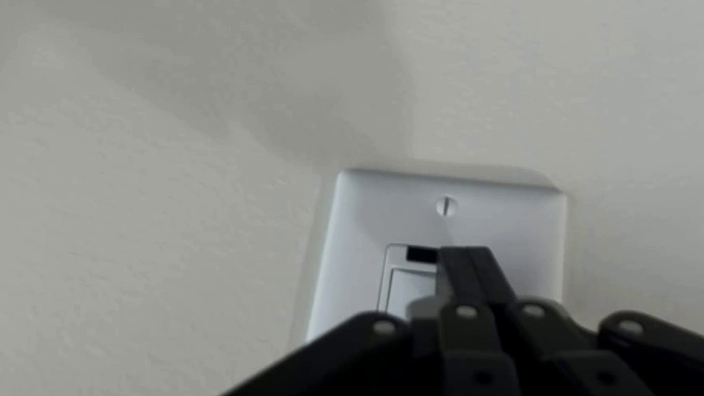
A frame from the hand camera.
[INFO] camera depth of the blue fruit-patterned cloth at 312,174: Not in view
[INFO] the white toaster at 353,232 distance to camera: Not visible
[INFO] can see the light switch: Yes
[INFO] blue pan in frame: No
